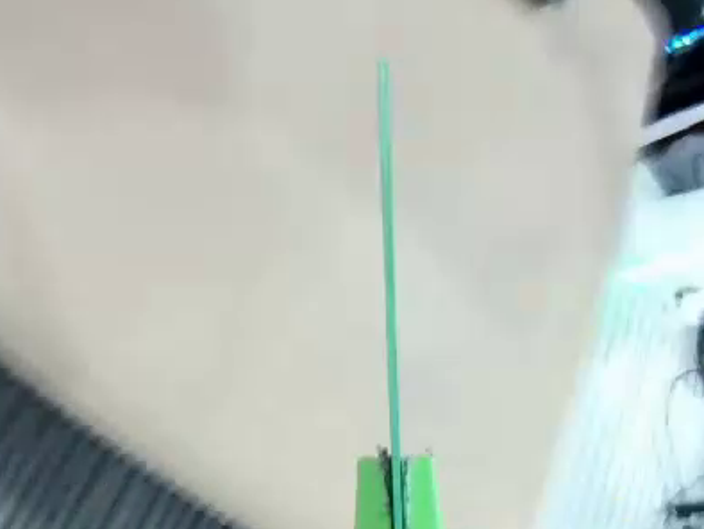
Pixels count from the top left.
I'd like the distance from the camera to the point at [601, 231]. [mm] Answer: 605 mm
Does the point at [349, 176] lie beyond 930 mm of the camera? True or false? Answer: false
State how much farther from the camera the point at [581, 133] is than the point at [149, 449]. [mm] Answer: 320 mm
